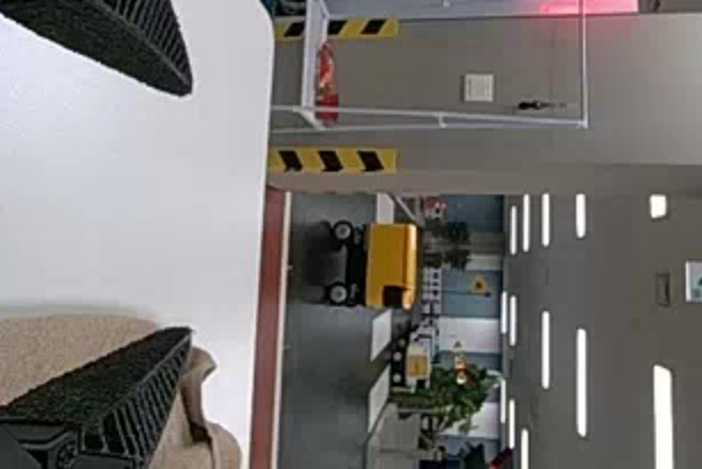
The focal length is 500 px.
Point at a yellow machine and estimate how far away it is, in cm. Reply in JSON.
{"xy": [378, 287], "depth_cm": 418.9}
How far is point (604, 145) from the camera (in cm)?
210.4
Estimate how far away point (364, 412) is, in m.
6.130
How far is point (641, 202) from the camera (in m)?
4.377
